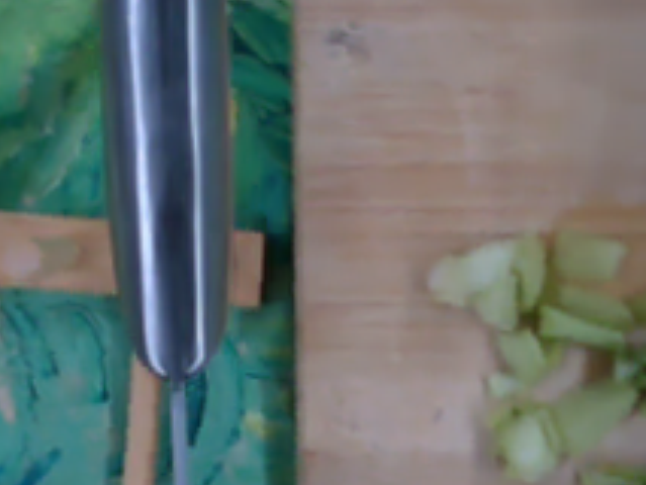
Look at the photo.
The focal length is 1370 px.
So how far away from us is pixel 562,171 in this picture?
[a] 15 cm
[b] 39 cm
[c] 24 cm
b

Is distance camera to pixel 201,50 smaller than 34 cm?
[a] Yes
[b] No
a

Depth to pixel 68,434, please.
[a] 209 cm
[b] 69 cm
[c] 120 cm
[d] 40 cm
d

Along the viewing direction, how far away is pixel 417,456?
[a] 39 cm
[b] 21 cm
a

